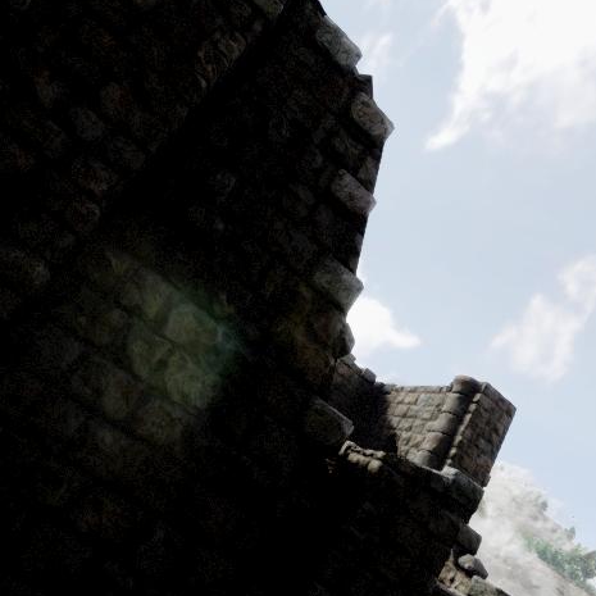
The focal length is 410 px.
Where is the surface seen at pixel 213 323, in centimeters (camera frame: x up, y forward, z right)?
(-28, 417, -88)

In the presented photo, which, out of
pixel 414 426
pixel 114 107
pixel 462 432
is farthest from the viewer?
pixel 414 426

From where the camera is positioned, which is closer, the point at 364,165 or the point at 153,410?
the point at 153,410

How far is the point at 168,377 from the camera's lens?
12.8ft

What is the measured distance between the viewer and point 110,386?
368 cm

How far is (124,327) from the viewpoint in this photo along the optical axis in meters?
3.82

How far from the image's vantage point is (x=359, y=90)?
5392mm

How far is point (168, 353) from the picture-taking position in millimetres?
3942

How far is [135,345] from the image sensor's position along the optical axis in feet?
12.6

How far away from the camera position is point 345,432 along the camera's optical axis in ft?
14.9

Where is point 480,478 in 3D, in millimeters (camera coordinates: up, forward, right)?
(-4729, 10627, 4679)

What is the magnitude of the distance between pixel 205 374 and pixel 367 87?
160 inches

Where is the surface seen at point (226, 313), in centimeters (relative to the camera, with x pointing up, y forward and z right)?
(-18, 424, -76)

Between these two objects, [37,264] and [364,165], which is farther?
[364,165]

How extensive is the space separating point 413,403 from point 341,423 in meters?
9.77

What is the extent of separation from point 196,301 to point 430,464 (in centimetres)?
887

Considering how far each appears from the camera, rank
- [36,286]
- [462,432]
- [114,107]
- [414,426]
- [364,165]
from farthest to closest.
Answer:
[414,426] > [462,432] > [364,165] > [114,107] > [36,286]

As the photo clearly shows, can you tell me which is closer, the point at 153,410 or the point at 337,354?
the point at 153,410

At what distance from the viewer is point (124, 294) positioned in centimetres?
387

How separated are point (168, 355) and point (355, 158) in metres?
3.24

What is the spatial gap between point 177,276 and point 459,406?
31.5 feet

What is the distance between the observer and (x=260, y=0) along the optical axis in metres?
4.50

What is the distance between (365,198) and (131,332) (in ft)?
10.2
